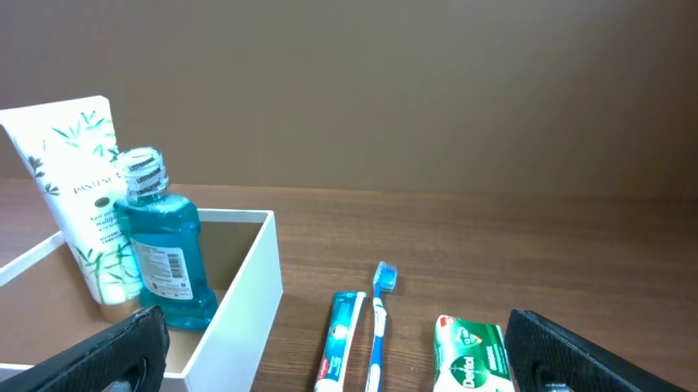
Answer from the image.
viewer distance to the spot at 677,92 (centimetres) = 51.1
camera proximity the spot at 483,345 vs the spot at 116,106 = spot at 483,345
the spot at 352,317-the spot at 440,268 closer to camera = spot at 352,317
